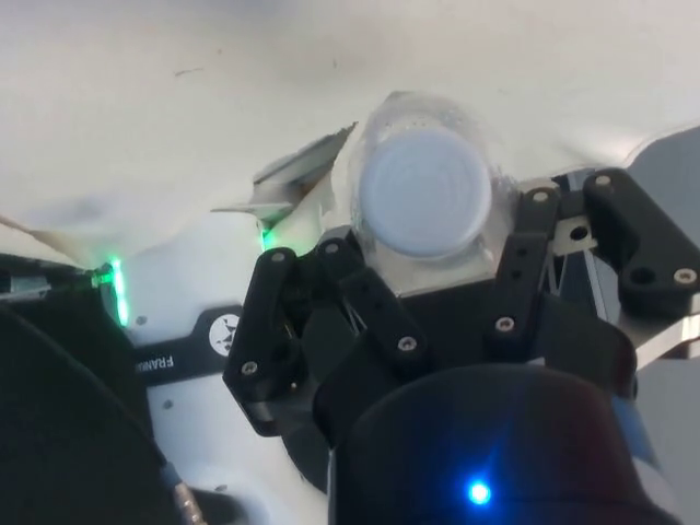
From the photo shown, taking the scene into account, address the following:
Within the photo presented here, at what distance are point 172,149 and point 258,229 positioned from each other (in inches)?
8.10

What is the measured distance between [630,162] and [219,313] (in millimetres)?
476

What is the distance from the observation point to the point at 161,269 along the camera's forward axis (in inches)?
22.78

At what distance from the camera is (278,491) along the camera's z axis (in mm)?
603

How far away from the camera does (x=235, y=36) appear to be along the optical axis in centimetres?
31.2

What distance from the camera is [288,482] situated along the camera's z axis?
0.612 m

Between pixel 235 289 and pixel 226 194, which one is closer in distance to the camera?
pixel 226 194

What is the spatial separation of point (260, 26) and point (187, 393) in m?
0.362

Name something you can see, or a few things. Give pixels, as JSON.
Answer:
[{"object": "cap", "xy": [424, 195]}]

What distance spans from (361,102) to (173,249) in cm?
23.3

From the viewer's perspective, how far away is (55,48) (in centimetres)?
29.2

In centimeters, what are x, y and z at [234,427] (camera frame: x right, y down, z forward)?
(-10.2, 13.3, 58.2)

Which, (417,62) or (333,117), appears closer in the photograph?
(417,62)

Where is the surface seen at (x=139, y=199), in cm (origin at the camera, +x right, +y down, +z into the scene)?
(-16.5, -5.8, 51.9)

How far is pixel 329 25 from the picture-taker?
1.049 feet

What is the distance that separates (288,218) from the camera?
64.6 cm

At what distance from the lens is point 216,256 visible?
591 millimetres

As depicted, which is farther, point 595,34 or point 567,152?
point 567,152
